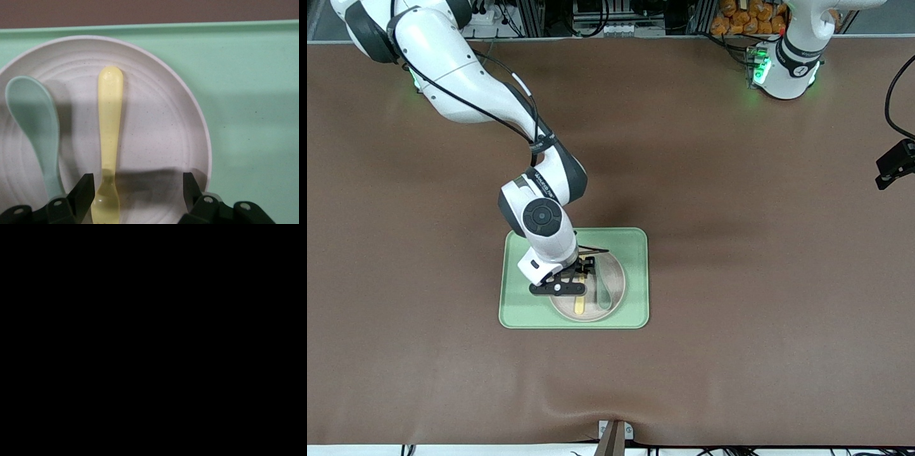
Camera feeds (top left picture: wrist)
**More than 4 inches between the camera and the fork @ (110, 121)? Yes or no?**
Yes

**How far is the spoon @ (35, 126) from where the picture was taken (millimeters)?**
151

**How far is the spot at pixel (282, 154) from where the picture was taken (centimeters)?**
16.7

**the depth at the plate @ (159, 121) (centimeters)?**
16.5

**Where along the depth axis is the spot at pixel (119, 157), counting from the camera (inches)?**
6.6

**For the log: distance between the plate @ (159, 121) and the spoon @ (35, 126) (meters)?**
0.106

